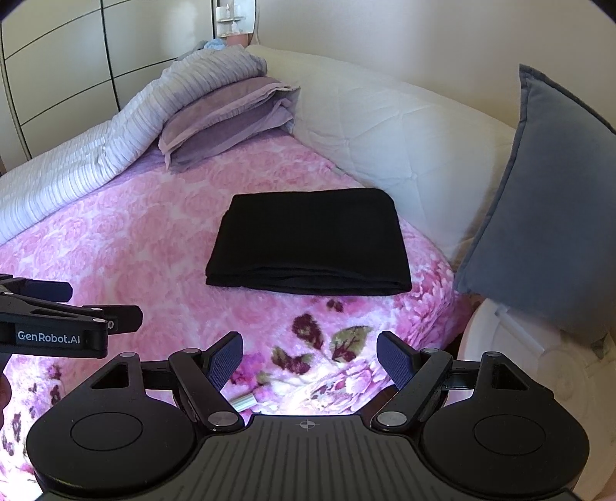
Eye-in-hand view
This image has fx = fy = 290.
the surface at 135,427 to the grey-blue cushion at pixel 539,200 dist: 0.485 meters.
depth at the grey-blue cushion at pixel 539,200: 0.320 meters.
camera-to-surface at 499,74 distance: 0.410 meters.
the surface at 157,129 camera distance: 0.708 meters.
